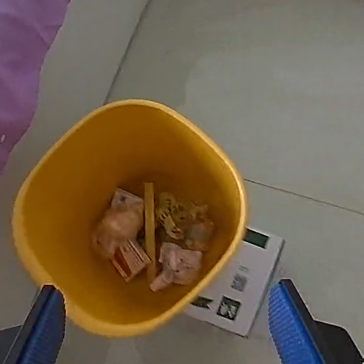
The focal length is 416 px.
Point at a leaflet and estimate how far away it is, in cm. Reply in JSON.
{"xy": [239, 288], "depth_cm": 58.9}
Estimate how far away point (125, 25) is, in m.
0.82
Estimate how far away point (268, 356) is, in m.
0.68
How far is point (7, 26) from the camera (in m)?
0.41
